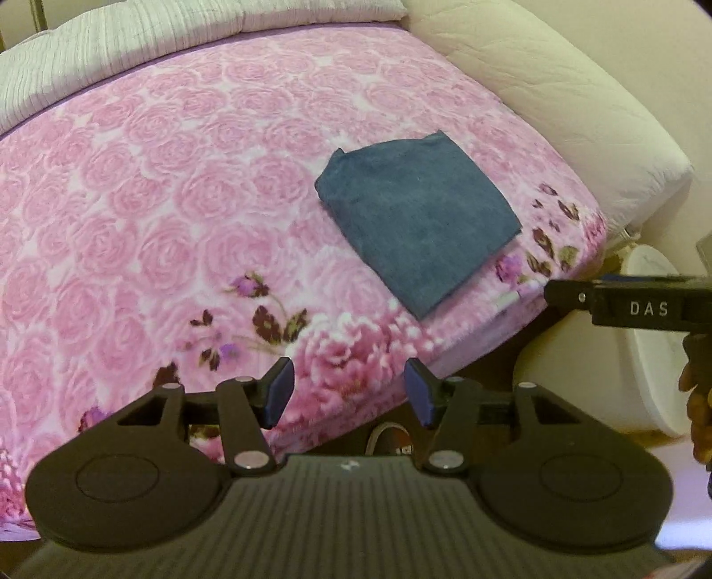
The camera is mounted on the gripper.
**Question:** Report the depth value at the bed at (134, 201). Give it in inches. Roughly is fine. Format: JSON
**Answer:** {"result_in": 18}

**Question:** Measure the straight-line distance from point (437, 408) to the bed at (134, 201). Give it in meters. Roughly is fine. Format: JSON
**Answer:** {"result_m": 0.55}

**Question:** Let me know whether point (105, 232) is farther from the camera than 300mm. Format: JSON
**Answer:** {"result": true}

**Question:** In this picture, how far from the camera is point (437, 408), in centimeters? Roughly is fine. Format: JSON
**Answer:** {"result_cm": 9}

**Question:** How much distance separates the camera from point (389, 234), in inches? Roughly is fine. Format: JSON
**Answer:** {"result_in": 17}

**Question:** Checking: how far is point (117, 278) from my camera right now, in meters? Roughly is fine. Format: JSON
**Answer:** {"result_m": 0.38}

